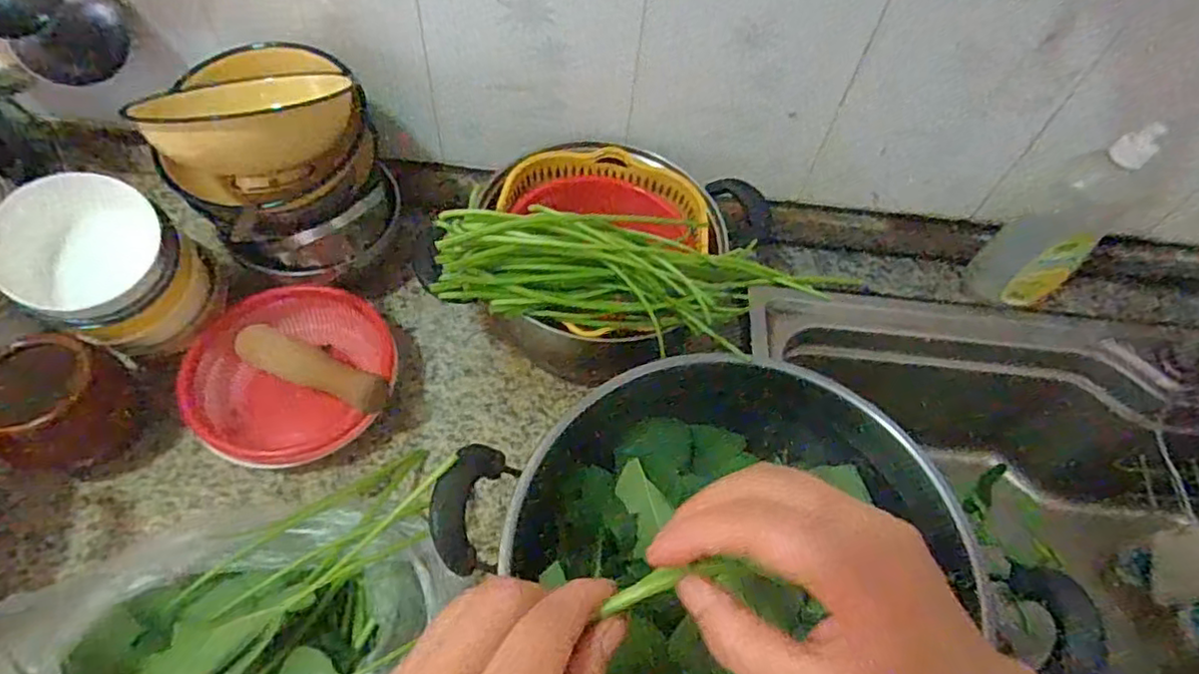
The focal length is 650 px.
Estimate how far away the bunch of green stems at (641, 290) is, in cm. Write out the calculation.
Opposite edges: (431, 290), (853, 282)
Actual size: about 34.8 cm
Size in pixels = sqrt((853 - 431)^2 + (290 - 282)^2) = 422 px
Distance from the camera = focal length * actual size / size in pixels = 650 * 34.8 / 422 = 53.6 cm
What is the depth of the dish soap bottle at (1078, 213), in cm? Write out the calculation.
Opposite edges: (1164, 124), (986, 302)
Actual size: about 25.8 cm
Size in pixels = sqrt((1164 - 986)^2 + (302 - 124)^2) = 252 px
Distance from the camera = focal length * actual size / size in pixels = 650 * 25.8 / 252 = 66.5 cm
